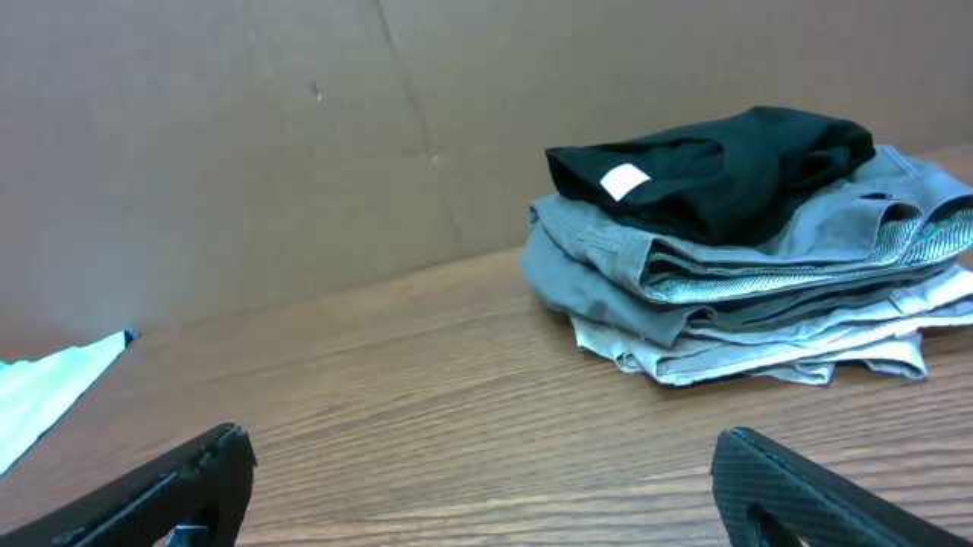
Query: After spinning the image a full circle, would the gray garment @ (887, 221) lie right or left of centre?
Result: right
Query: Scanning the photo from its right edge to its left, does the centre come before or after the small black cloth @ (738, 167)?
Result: after
